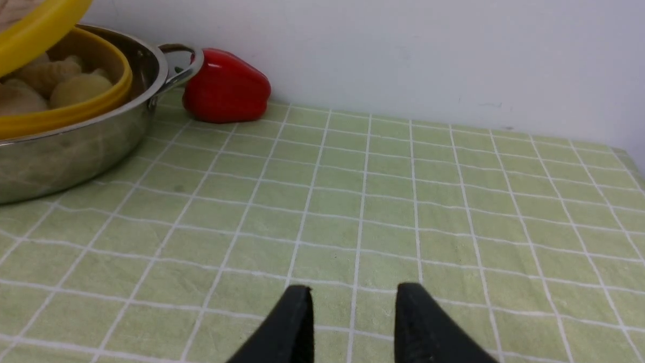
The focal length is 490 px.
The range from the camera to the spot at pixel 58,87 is 44 centimetres.
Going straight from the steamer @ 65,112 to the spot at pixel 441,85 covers 39 centimetres.
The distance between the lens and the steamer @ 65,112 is 38 centimetres.
